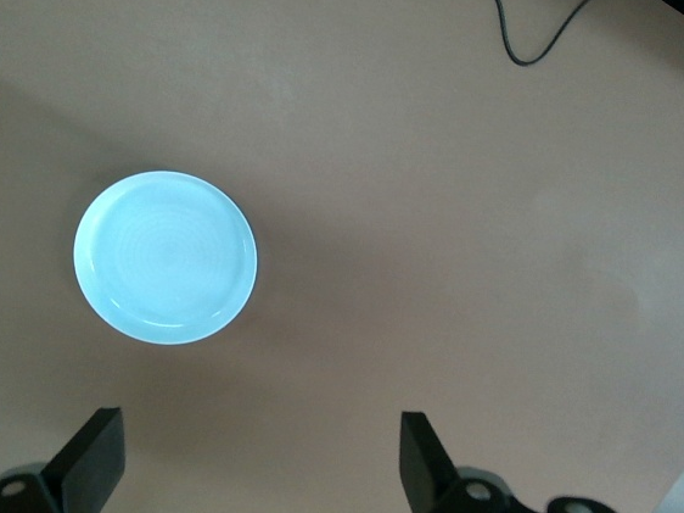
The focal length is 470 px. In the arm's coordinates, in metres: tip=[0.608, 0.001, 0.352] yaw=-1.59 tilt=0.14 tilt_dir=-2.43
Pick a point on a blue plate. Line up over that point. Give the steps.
Blue plate: pixel (163, 250)
Spot straight below the gripper: (252, 237)
Gap right in the image ≈ -0.095 m
Gap up in the image ≈ -0.014 m
Image right, in the arm's axes = (cos(yaw), sin(yaw)) = (cos(-1.59), sin(-1.59)) = (-0.019, -1.000)
Image up, in the arm's axes = (-sin(yaw), cos(yaw)) = (1.000, -0.019)
Move = gap right × image right + gap up × image up = -0.095 × (-0.019, -1.000) + (-0.014) × (1.000, -0.019) = (-0.012, 0.095) m
Goal = tip + move = (0.608, 0.001) + (-0.012, 0.095) = (0.596, 0.096) m
Distance to move = √((-0.012)² + 0.095²) = 0.096 m
Lined up to begin with (within 0.02 m)? 0.096 ≥ 0.02, so no
